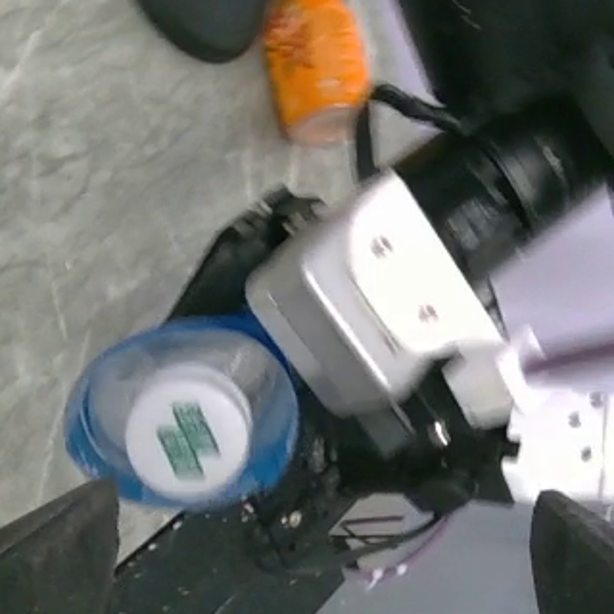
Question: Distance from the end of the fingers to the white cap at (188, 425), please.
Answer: 49 millimeters from the fingertips.

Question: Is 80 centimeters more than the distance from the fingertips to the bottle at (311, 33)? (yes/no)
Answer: yes

